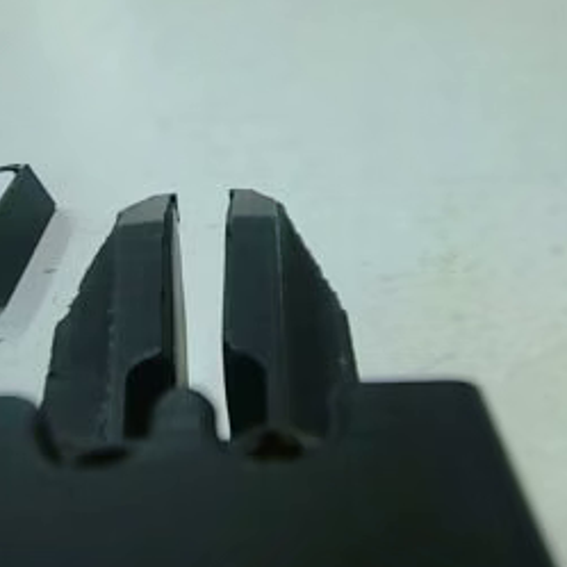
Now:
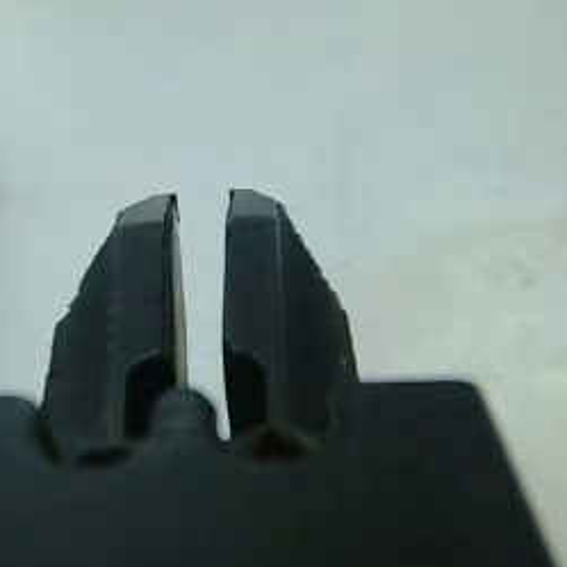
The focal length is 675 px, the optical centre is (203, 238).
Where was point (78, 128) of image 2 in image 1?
[160, 160]
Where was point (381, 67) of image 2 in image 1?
[498, 120]
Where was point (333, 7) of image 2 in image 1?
[446, 48]
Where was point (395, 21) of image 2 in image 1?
[516, 69]
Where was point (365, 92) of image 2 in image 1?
[478, 148]
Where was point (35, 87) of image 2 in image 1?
[120, 112]
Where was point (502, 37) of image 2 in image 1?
out of view
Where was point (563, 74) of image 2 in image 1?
out of view
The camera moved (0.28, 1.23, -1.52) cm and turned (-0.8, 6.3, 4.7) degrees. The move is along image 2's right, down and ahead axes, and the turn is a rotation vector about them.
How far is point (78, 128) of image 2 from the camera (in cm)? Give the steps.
Same point in image 1: (160, 160)
Lens distortion: small
With the camera's turn undone = (160, 160) rotated by (0.8, -6.3, -4.7) degrees = (78, 156)
Parallax in y = 156 - 128 = 28 px
Pixels from centre = 156 - 238 = -82 px
Depth = (focal length * move down - pixels from centre * move ahead) / parallax = (675 * 1.23 - (-82) * (-1.52)) / 28 = (830.25 - 124.64) / 28 = 705.61 / 28 = 25.2 cm
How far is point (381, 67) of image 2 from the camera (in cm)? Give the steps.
Same point in image 1: (498, 120)
Lens distortion: small
With the camera's turn undone = (498, 120) rotated by (0.8, -6.3, -4.7) degrees = (404, 95)
Parallax in y = 95 - 67 = 28 px
Pixels from centre = 95 - 238 = -143 px
Depth = (focal length * move down - pixels from centre * move ahead) / parallax = (675 * 1.23 - (-143) * (-1.52)) / 28 = (830.25 - 217.36) / 28 = 612.89 / 28 = 21.9 cm
